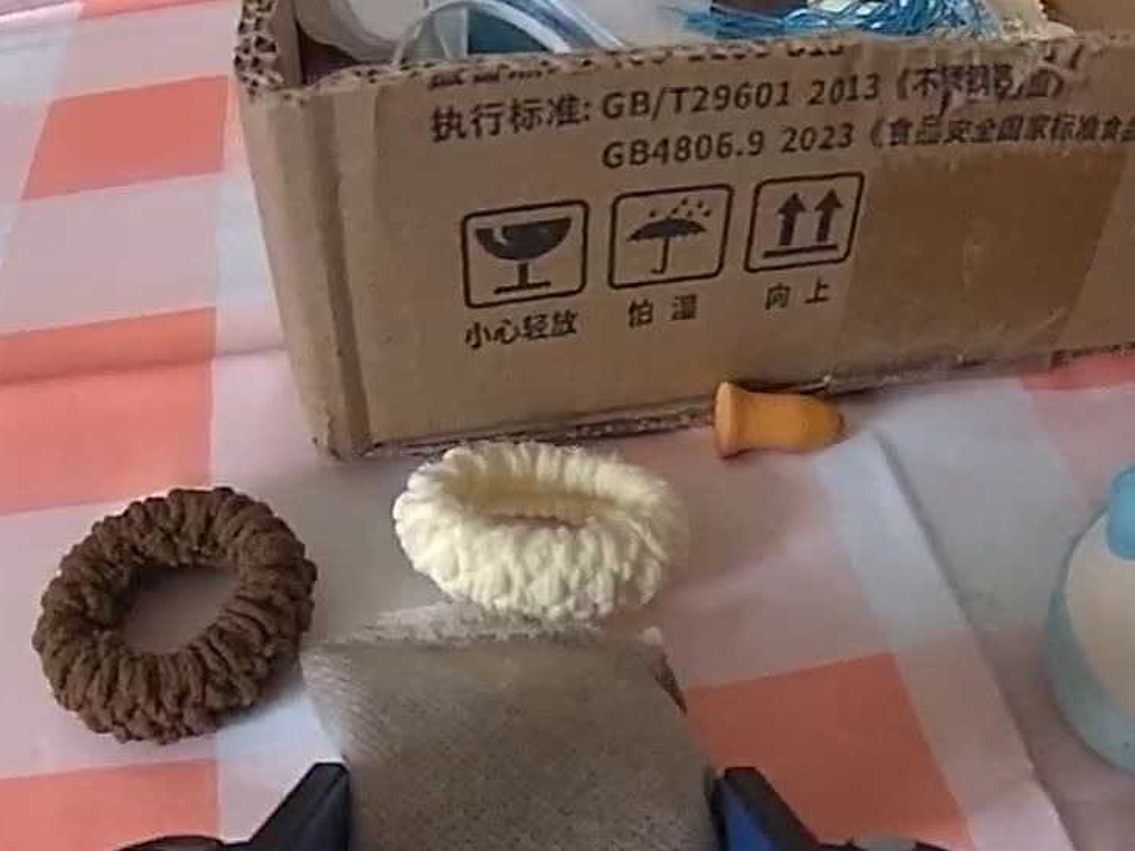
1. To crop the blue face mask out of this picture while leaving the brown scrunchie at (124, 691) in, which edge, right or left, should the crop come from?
right
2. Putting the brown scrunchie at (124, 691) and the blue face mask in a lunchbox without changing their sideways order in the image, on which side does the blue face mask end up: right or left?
right
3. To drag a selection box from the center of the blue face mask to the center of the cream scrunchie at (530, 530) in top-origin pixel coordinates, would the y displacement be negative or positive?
positive
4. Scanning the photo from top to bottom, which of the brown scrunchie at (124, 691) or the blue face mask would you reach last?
the brown scrunchie
